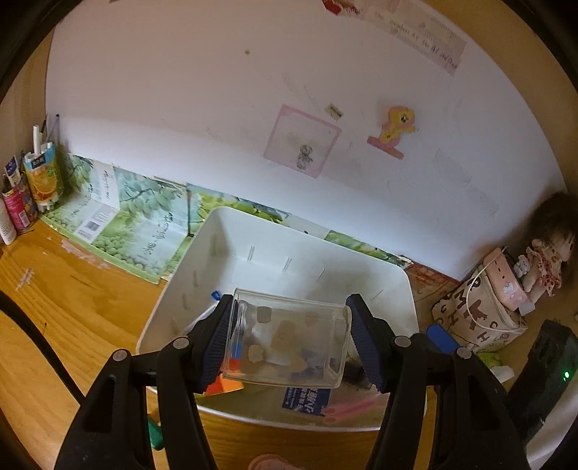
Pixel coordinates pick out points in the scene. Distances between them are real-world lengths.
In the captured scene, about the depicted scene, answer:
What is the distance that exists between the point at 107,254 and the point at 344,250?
0.374 meters

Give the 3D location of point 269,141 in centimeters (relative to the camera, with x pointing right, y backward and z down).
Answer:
(-2.4, -24.1, -11.7)

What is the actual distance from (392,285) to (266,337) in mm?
296

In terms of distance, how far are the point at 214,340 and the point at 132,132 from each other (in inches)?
12.55

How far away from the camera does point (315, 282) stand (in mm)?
366

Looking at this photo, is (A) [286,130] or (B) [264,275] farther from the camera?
(B) [264,275]

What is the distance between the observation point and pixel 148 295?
0.838ft

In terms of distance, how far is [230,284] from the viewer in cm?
31.4

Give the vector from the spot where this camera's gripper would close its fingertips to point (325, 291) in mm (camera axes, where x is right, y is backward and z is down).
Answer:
(59, -229, 48)

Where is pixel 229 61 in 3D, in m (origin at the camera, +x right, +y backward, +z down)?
(-0.066, -0.176, -0.196)

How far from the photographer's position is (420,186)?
251 mm

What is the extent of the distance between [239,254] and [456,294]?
1.413ft

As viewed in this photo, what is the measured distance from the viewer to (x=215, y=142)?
0.803 feet

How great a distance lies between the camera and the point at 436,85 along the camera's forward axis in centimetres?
16.1

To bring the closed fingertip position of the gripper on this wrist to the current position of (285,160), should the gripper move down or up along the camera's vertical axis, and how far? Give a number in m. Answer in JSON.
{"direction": "up", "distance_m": 0.132}

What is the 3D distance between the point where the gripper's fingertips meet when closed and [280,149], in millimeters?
185

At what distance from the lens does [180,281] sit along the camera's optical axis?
0.718 ft

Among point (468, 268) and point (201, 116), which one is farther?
point (468, 268)

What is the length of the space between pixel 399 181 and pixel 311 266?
0.605 ft

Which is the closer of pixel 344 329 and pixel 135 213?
pixel 344 329

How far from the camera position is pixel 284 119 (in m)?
0.221

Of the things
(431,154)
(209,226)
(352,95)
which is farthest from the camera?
(209,226)

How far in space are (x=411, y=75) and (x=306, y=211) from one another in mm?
224

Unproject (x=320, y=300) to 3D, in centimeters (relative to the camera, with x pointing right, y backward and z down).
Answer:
(5.0, -34.7, 9.4)

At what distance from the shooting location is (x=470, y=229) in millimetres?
279

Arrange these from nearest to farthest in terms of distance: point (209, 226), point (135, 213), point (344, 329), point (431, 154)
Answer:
1. point (344, 329)
2. point (431, 154)
3. point (209, 226)
4. point (135, 213)

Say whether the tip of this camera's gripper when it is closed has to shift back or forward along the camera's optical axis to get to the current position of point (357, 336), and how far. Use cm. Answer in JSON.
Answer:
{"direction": "back", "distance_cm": 3.7}
